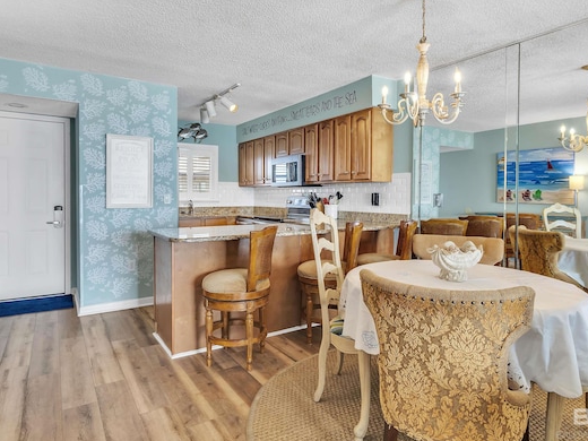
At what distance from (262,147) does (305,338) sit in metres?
3.67

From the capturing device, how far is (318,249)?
7.60ft

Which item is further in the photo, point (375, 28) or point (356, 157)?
point (356, 157)

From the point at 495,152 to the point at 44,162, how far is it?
4.83 meters

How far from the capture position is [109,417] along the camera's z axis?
6.73 ft

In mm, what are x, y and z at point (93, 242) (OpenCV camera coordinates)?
(-2109, 231, 3968)

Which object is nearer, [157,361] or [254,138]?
[157,361]

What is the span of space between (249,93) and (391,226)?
240 cm

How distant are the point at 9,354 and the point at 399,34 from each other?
390 cm

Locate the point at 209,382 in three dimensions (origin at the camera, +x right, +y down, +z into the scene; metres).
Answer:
(-0.54, 1.04, 2.46)

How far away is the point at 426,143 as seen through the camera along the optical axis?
4.08 meters

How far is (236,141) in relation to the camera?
6.95m

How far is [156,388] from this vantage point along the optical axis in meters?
2.38

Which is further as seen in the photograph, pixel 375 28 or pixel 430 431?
pixel 375 28

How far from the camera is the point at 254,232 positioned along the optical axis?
2.55 m

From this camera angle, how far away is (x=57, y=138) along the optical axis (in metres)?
4.43

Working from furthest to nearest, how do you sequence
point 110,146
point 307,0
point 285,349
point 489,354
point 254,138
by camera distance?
point 254,138, point 110,146, point 285,349, point 307,0, point 489,354

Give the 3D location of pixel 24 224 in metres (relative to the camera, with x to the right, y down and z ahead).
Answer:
(-3.07, 0.04, 4.29)

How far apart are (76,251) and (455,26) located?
4.44 meters

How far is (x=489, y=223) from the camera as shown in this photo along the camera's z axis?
11.9 feet

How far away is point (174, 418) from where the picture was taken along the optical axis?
2.05 metres

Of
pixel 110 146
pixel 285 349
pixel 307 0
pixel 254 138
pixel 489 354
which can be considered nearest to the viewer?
pixel 489 354

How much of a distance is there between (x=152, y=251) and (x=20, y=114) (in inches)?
83.2
